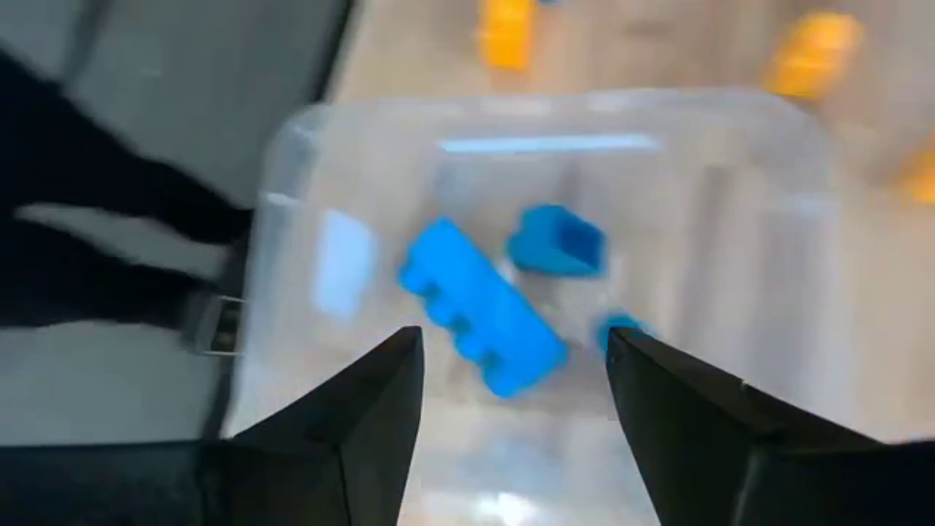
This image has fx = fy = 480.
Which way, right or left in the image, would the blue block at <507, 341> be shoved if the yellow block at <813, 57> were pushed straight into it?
Left
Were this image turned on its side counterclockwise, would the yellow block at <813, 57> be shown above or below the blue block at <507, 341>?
Above
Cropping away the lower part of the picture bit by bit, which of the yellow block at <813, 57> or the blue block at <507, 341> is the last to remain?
The yellow block
